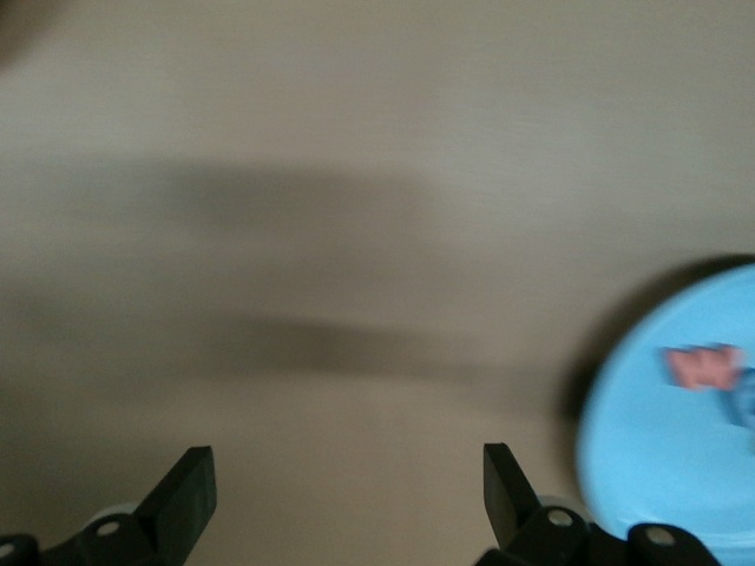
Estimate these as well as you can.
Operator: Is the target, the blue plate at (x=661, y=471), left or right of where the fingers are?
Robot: Right.
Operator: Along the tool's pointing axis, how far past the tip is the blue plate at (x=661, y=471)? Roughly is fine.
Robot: 4 in.
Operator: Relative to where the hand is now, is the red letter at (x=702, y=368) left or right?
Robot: Right.
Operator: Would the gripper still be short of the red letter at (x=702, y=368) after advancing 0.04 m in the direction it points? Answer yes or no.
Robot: Yes.
